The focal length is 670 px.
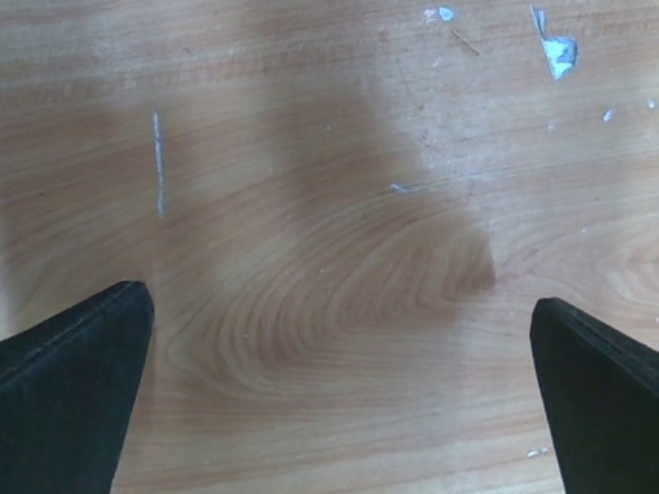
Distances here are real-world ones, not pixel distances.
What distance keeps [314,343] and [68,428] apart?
0.068m

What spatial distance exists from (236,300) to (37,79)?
0.212 feet

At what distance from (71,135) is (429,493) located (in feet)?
0.429

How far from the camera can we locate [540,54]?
0.497 ft

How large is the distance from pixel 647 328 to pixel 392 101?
9.6 centimetres

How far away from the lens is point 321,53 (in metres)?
0.144

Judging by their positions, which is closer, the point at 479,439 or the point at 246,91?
the point at 246,91

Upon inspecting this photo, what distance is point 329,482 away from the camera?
179mm

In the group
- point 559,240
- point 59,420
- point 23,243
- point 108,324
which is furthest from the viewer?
point 559,240

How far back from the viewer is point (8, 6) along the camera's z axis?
0.431 ft

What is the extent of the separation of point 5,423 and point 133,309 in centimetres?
5.2

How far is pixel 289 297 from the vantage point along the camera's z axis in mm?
161

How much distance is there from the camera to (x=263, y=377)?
16.6cm

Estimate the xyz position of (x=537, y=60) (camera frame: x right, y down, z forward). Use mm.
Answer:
(48, -43, 152)

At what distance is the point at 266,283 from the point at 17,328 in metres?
0.057

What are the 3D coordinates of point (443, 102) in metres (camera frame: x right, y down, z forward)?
(0.026, -0.033, 0.152)

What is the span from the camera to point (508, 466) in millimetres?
187

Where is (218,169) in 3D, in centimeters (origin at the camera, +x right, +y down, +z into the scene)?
(-2.5, -1.7, 14.8)

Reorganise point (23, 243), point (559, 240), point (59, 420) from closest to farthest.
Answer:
point (59, 420) < point (23, 243) < point (559, 240)

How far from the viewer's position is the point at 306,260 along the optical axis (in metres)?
0.158

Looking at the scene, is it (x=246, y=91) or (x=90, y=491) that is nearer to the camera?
(x=90, y=491)

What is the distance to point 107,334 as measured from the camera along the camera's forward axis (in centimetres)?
12.5
